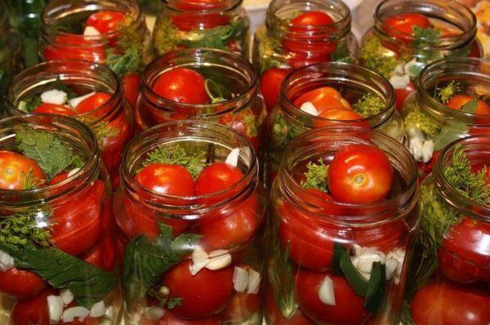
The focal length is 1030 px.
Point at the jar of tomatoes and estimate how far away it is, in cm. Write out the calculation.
Location: (331, 104)
Edges: (269, 121), (391, 90)
Apparent size = √((391 - 269)² + (121 - 90)²) = 126 px
Real size ≈ 9.3 cm
Depth = focal length × real size / apparent size = 1030 × 9.3 / 126 = 76.0 cm
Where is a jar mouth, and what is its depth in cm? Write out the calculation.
Location: (327, 150)
Edges: (282, 160), (416, 193)
Apparent size = √((416 - 282)² + (193 - 160)²) = 138 px
Real size ≈ 8.9 cm
Depth = focal length × real size / apparent size = 1030 × 8.9 / 138 = 66.4 cm
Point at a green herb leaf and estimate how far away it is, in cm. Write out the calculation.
Location: (45, 150)
Edges: (15, 131), (77, 166)
Apparent size = √((77 - 15)² + (166 - 131)²) = 71 px
Real size ≈ 4.7 cm
Depth = focal length × real size / apparent size = 1030 × 4.7 / 71 = 68.2 cm
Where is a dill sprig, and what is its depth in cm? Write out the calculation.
Location: (177, 158)
Edges: (148, 153), (204, 163)
Apparent size = √((204 - 148)² + (163 - 153)²) = 57 px
Real size ≈ 3.9 cm
Depth = focal length × real size / apparent size = 1030 × 3.9 / 57 = 70.5 cm
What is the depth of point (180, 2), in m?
0.84
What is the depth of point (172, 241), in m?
0.65
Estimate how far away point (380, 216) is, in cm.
63.7
